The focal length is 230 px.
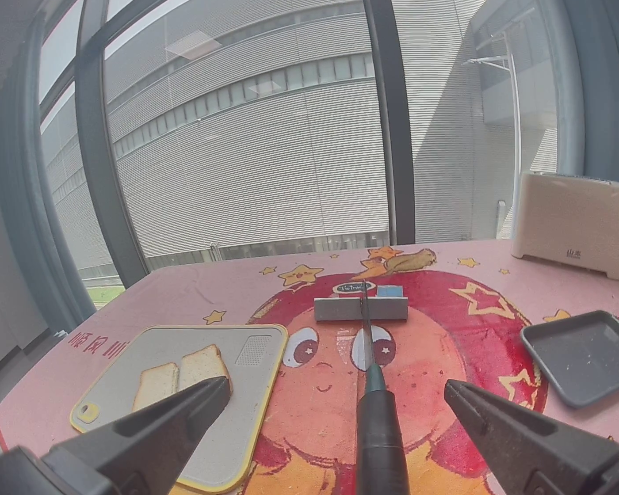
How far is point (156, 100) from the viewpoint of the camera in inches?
34.27

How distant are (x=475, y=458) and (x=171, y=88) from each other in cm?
133.5

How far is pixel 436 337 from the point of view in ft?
0.702

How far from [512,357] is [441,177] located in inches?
27.59

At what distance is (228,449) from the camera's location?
0.139m

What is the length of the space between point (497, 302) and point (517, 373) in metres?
0.121

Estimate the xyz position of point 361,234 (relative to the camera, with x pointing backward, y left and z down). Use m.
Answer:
(-0.903, -0.206, -0.050)

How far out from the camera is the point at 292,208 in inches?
36.50

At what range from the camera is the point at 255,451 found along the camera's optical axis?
13.9 centimetres

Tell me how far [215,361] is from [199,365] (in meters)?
0.018

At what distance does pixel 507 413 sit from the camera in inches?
1.81

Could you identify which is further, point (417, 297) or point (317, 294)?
point (317, 294)

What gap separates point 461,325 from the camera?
220 mm

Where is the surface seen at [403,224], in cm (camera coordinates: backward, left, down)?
(-71.4, -30.3, -7.7)

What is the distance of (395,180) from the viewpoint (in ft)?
2.189

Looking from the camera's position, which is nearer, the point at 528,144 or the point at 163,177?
the point at 528,144

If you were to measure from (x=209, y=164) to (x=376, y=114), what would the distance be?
68.8cm

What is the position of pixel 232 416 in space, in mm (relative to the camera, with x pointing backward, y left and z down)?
(-168, 71, 145)

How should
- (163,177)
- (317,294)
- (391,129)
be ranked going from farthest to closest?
(163,177), (391,129), (317,294)

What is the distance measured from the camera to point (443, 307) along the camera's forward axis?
25.8 cm

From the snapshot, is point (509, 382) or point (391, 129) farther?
point (391, 129)

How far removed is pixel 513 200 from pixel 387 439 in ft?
3.131

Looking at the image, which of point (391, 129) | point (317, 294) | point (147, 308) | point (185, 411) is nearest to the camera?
point (185, 411)
